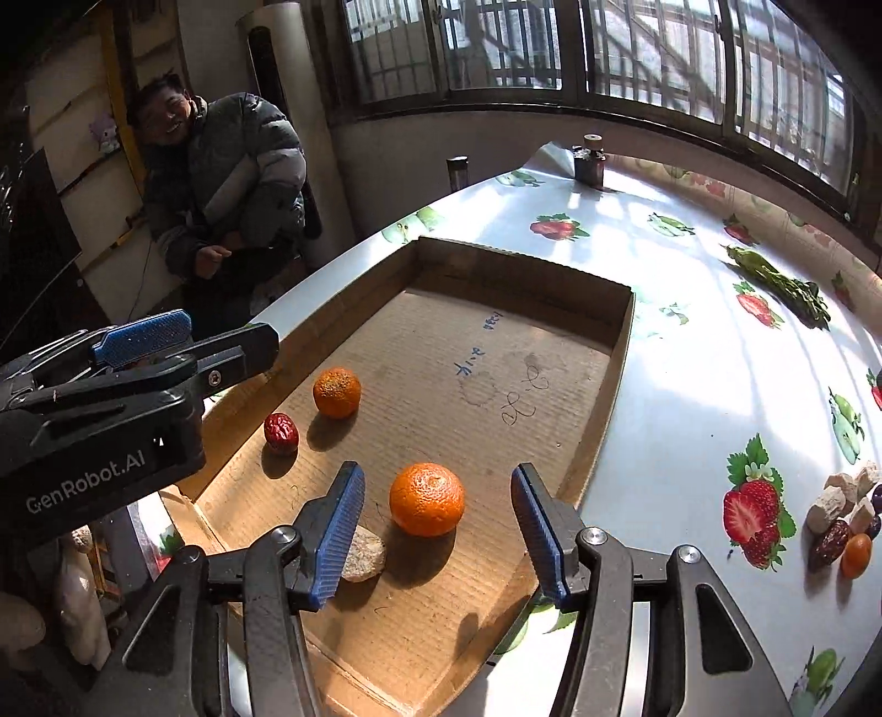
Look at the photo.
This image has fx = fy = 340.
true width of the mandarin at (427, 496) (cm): 3
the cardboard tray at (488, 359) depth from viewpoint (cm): 23
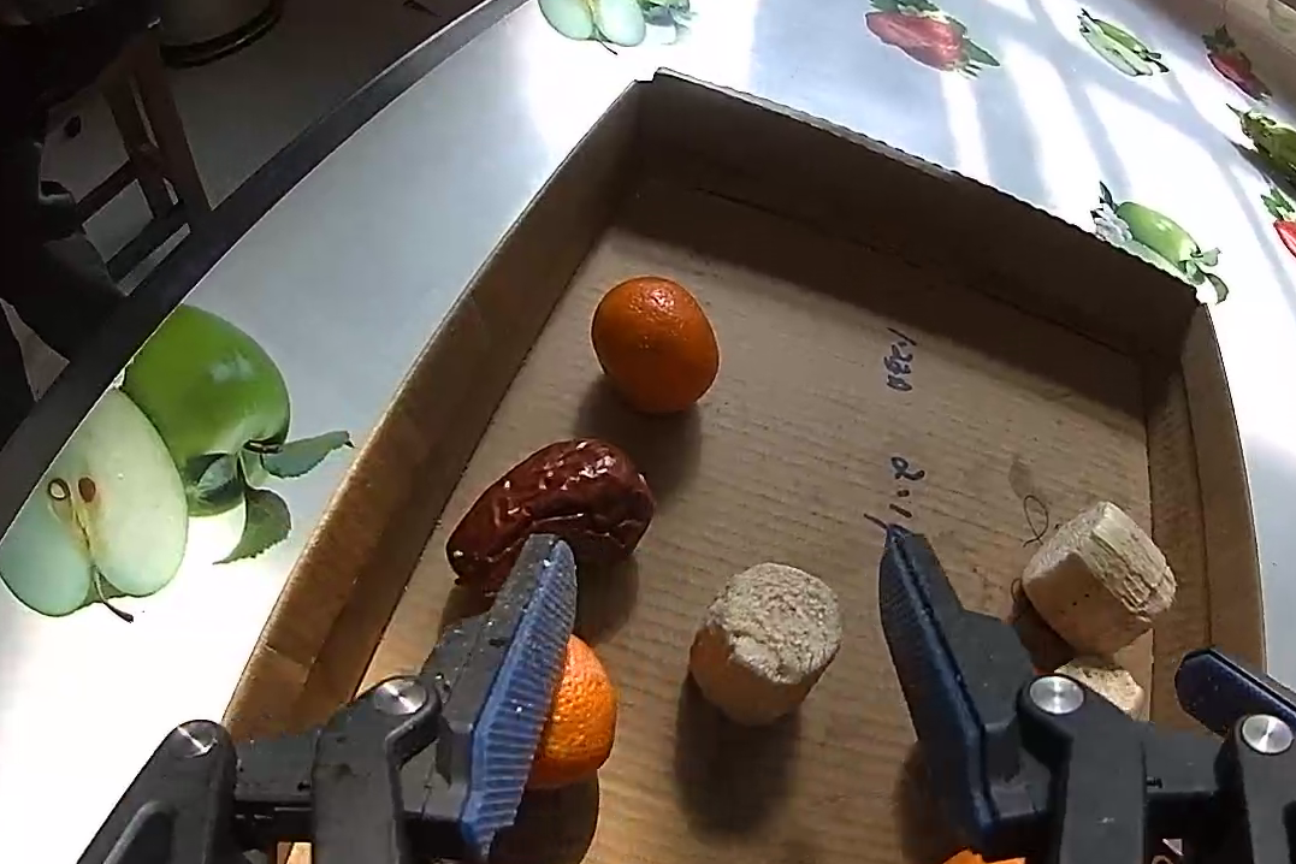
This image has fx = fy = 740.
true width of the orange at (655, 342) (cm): 3
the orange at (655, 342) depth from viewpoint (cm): 17
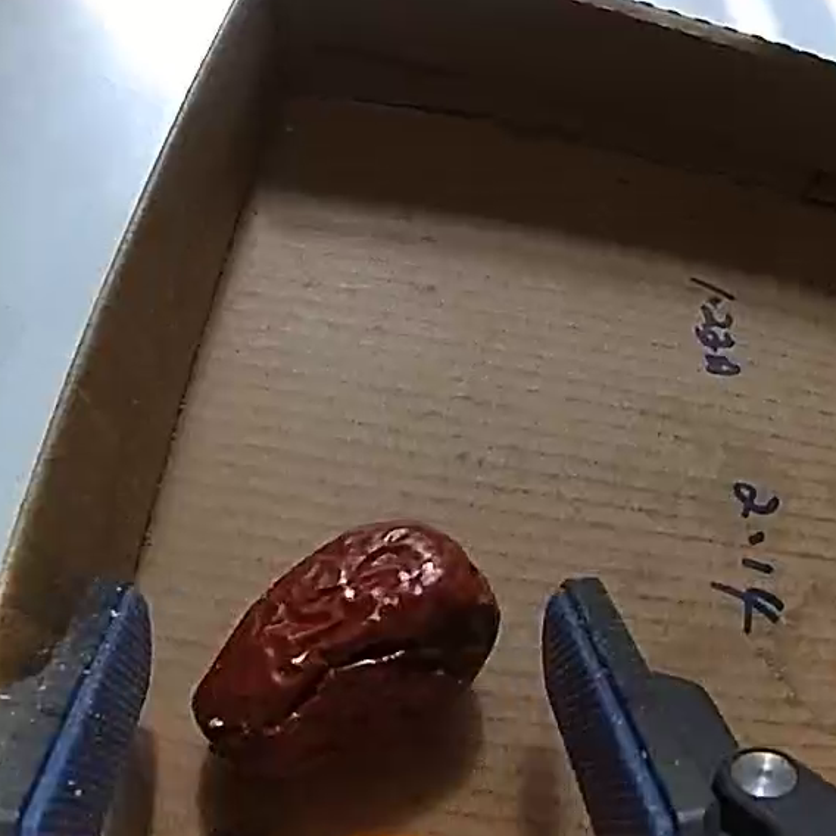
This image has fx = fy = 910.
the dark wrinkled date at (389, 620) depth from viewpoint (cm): 11
